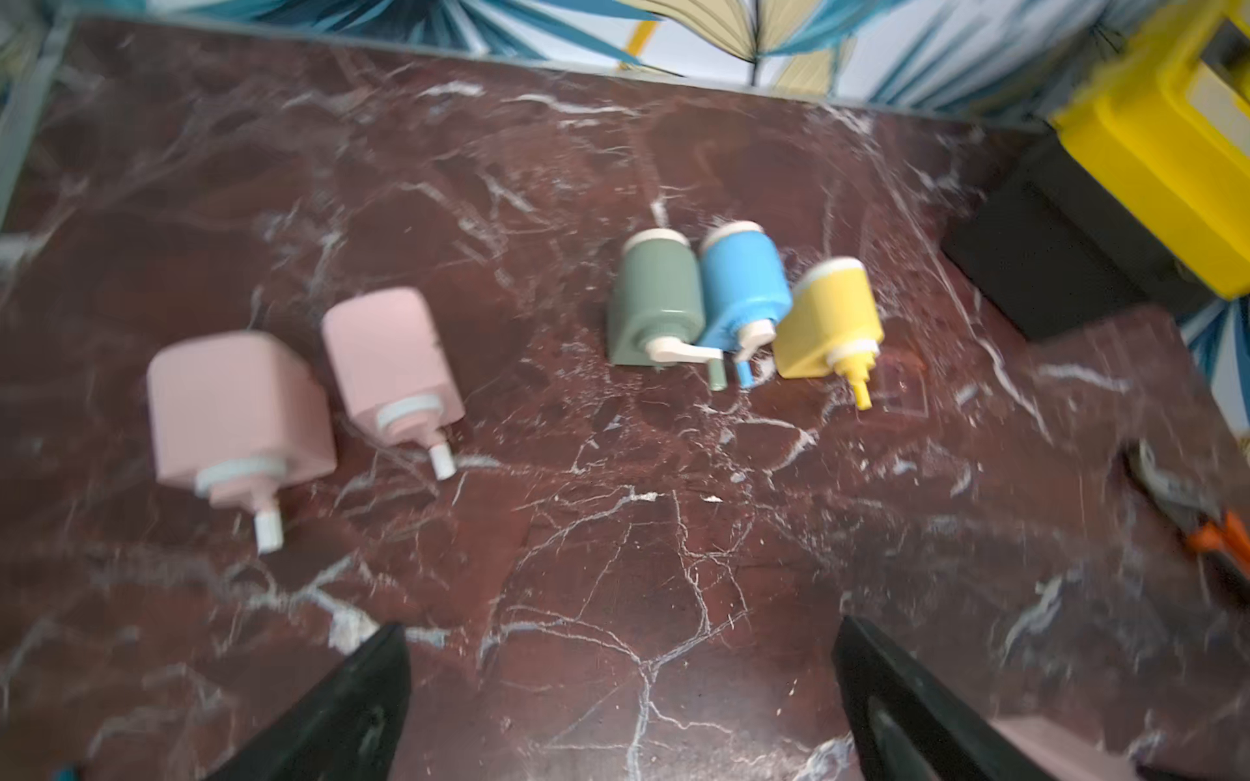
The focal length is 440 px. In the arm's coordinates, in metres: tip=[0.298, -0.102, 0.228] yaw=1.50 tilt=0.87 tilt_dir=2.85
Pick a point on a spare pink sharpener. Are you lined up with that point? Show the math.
Spare pink sharpener: pixel (237, 411)
Where the gripper would land if lowered straight down: (541, 591)
Offset right in the picture: about -0.160 m
Offset up in the picture: about 0.080 m
Picture right, in the arm's axes = (cos(yaw), sin(yaw)) = (cos(1.50), sin(1.50)) = (0.071, 0.997)
Picture up, in the arm's axes = (-sin(yaw), cos(yaw)) = (-0.997, 0.071)
Move = offset right * picture right + offset up * picture up = -0.160 * (0.071, 0.997) + 0.080 * (-0.997, 0.071) = (-0.091, -0.154) m
Goal = tip + move = (0.298, -0.102) + (-0.091, -0.154) = (0.207, -0.256) m
Length of the move = sqrt((-0.091)^2 + (-0.154)^2) = 0.179 m
Lined up (within 0.02 m)? 0.179 >= 0.02, so no
